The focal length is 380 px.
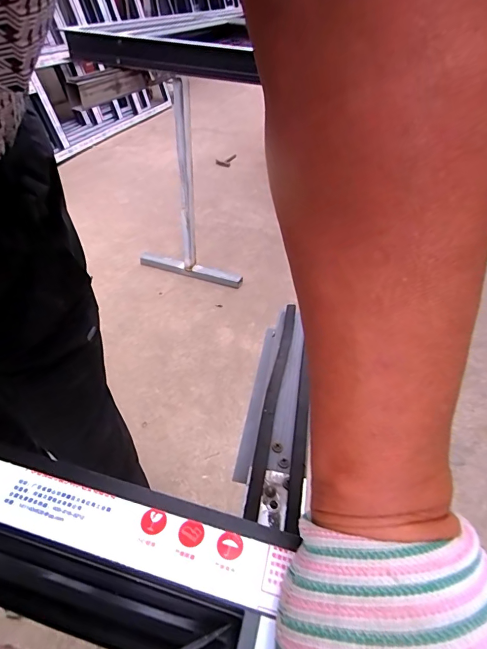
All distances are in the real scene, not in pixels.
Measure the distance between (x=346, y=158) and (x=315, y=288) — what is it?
4.8 centimetres

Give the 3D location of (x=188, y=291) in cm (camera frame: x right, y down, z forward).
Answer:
(-23.4, -13.8, 159.6)

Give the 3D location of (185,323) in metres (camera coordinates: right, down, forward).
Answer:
(-0.221, -0.003, 1.444)

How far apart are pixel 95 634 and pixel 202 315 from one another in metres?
1.290

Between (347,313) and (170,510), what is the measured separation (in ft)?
0.462

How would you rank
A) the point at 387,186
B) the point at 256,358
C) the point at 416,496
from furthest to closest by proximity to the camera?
the point at 256,358, the point at 416,496, the point at 387,186

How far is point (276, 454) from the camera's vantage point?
30.1 centimetres

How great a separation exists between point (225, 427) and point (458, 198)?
109.0 cm

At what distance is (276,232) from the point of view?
6.507ft

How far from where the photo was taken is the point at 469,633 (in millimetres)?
127

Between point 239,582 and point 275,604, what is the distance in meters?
0.019

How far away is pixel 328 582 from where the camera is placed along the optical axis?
14.3 centimetres

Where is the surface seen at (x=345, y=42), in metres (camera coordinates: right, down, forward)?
(0.031, -0.087, 0.116)

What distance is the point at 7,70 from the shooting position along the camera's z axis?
169mm

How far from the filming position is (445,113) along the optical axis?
11.3 cm

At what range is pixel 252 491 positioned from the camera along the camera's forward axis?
0.276 metres

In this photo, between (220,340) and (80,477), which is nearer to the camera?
(80,477)

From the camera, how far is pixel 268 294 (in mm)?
1565

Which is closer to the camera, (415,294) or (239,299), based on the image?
(415,294)

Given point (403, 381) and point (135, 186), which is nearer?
point (403, 381)

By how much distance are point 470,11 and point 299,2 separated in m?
0.052

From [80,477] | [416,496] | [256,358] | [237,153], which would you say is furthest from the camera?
[237,153]

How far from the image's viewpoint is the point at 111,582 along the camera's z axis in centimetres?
19.2
